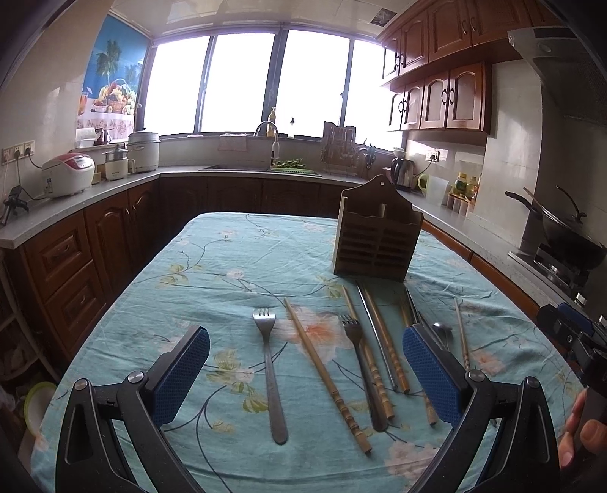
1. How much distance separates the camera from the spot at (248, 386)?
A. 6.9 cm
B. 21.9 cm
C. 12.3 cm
B
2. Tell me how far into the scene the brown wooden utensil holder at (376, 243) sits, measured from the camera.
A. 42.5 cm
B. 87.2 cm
A
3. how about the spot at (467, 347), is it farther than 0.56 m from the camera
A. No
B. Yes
A
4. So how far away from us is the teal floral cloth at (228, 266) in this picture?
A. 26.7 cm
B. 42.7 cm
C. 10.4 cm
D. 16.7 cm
B
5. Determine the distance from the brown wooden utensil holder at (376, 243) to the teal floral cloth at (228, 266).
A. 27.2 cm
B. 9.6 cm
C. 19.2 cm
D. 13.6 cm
A
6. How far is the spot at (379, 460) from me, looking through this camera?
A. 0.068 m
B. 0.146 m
B
